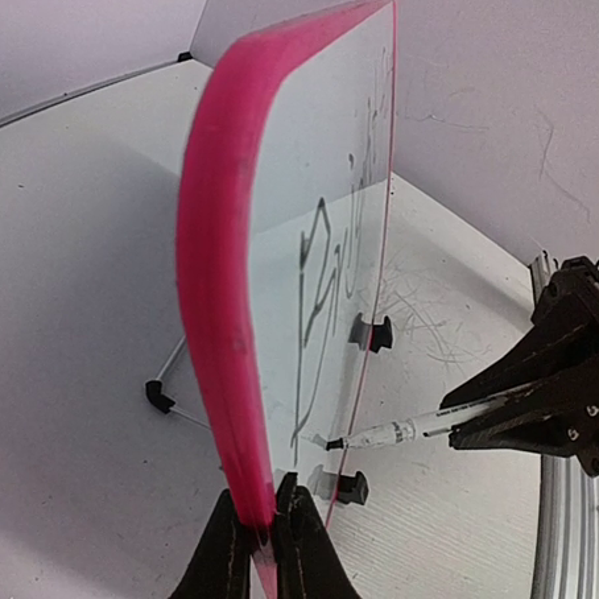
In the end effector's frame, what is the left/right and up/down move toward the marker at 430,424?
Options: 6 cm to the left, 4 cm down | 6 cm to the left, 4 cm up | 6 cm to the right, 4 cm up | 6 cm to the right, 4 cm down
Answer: 6 cm to the right, 4 cm down
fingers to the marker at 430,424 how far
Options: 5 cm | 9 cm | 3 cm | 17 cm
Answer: 9 cm
